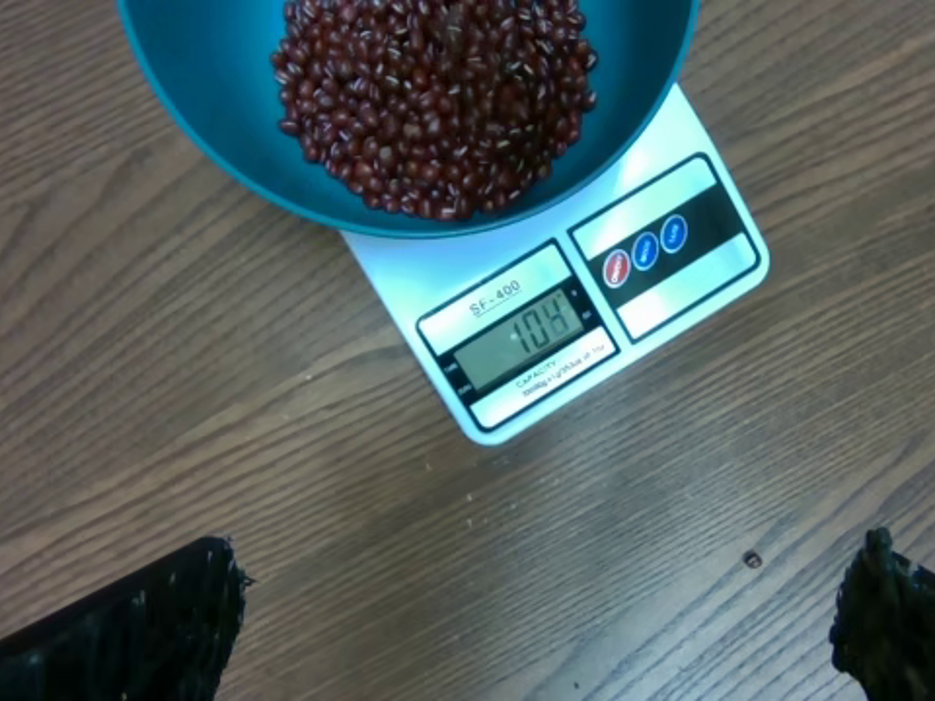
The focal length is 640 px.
sideways offset the bean-filled bowl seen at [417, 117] vs gripper
Measure in centimeters. A rough figure will do. Leave out the unit. Use signs: + is left.
+5
I need to know whether the display seen at [542, 324] is less than 27 centimetres from the hand's fingertips. Answer yes or no.
Yes.
Distance from the jaw tips to the bean-filled bowl along the approach axis in centimeters? A rough figure will do. Leave out the unit.
17
